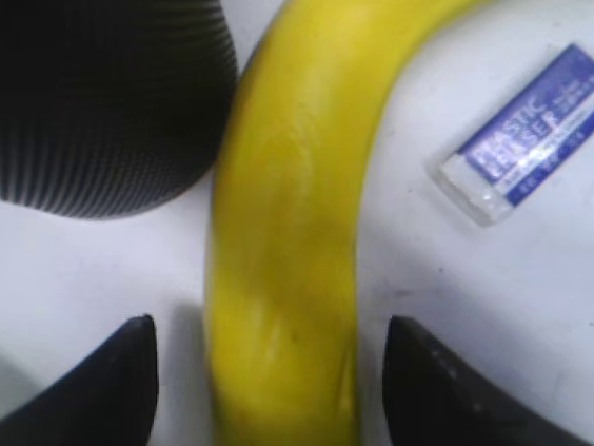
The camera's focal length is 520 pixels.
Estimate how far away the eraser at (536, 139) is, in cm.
13.2
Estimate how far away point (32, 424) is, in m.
0.075
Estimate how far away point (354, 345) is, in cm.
11.3
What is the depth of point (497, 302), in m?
0.135
